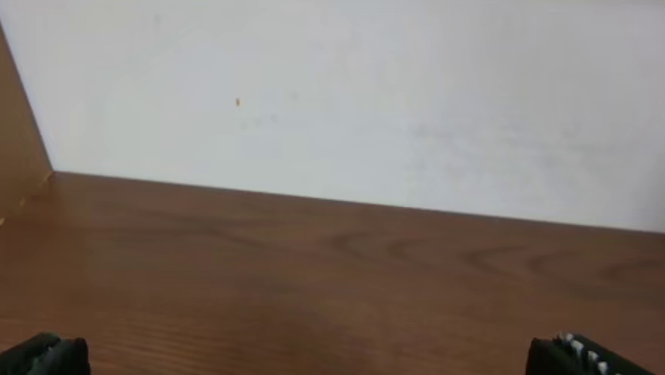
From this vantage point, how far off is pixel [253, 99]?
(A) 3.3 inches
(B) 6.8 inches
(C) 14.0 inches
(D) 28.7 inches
(D) 28.7 inches
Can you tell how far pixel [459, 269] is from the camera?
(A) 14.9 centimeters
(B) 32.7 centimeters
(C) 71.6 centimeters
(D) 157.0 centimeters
(C) 71.6 centimeters
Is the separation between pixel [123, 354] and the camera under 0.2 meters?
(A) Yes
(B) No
(B) No
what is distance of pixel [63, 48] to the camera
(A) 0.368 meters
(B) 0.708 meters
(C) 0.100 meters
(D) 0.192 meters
(B) 0.708 meters
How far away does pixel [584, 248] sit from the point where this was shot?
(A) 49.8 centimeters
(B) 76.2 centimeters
(B) 76.2 centimeters
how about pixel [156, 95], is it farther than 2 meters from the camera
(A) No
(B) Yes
(A) No
